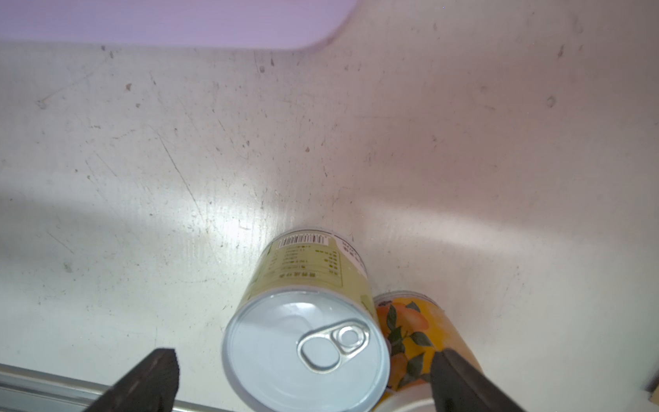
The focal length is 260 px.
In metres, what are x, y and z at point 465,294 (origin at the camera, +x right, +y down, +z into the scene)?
(0.088, 0.054, 0.177)

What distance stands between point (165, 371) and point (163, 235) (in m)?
0.10

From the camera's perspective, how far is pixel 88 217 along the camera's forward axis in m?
0.16

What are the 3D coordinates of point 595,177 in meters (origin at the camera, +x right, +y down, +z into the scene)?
(0.145, -0.014, 0.157)

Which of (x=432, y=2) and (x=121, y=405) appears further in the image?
(x=432, y=2)

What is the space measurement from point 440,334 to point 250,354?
0.329ft

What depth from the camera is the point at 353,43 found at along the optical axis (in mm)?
137

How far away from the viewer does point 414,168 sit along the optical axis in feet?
0.51

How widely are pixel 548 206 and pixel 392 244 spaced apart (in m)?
0.09

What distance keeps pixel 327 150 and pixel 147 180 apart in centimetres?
11.1

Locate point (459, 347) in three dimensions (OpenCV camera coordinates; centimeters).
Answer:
(6.8, 7.0, 14.3)

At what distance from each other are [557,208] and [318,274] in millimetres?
146

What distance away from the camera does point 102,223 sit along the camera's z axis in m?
0.16

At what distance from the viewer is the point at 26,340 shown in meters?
0.19

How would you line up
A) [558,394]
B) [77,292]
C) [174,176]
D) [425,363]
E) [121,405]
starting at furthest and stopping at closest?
[558,394]
[77,292]
[174,176]
[425,363]
[121,405]

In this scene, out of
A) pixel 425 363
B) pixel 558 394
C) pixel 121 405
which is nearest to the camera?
pixel 121 405

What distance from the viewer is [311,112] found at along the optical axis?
0.476 feet

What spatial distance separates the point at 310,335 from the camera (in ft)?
0.37

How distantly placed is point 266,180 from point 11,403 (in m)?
0.30

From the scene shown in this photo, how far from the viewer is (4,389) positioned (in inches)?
7.88

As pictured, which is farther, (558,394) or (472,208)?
(558,394)

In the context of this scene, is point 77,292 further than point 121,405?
Yes

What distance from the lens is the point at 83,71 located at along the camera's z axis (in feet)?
0.45
